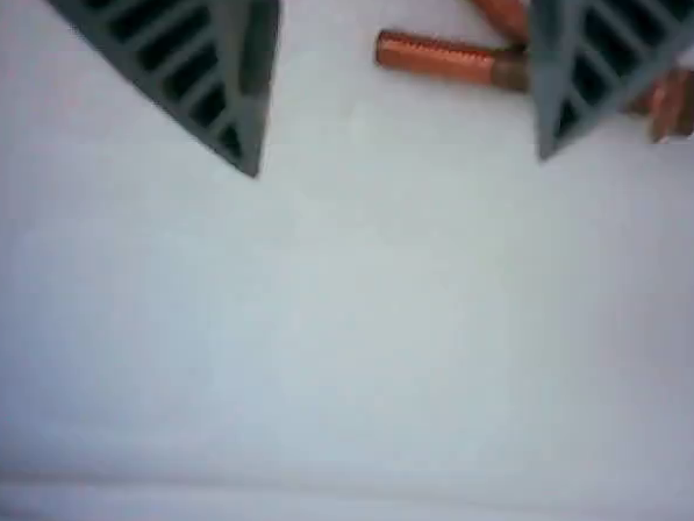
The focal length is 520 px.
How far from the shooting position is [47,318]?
0.296 metres

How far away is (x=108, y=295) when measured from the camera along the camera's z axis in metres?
0.294

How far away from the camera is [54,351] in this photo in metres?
0.297

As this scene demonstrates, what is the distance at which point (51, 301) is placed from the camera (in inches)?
11.63

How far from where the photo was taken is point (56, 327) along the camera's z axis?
0.296m
